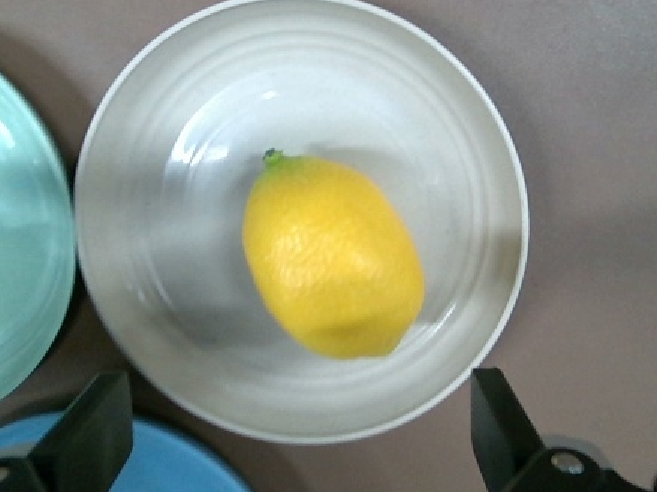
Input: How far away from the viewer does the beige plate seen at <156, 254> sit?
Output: Roughly 27.6 cm.
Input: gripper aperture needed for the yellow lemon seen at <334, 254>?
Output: About 7.1 cm, judging by the image.
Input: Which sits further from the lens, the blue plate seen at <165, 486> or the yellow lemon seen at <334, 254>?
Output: The blue plate, by depth.
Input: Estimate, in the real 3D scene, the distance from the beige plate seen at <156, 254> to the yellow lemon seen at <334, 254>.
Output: About 11.0 cm apart.
